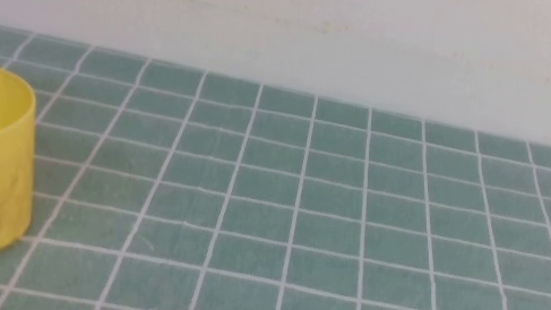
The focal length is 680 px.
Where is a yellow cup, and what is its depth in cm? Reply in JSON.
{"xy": [7, 155], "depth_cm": 36.4}
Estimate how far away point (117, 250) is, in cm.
43.4
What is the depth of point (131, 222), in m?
0.457
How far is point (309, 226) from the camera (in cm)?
49.5
